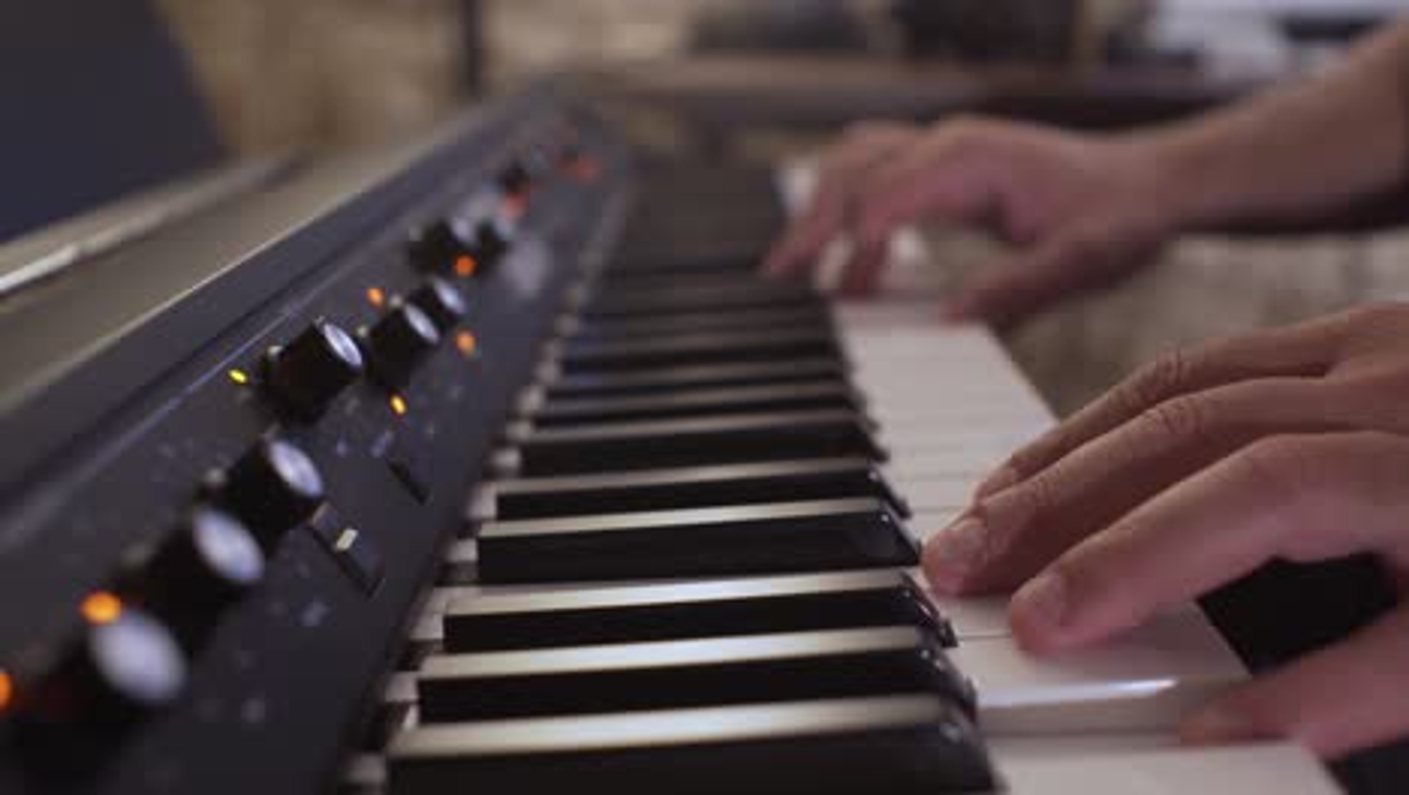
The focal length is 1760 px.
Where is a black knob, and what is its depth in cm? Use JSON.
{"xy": [100, 691], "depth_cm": 23.9}
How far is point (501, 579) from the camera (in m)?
0.338
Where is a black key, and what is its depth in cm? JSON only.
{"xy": [687, 676], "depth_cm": 29.3}
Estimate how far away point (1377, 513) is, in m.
0.291
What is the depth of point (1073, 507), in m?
0.319
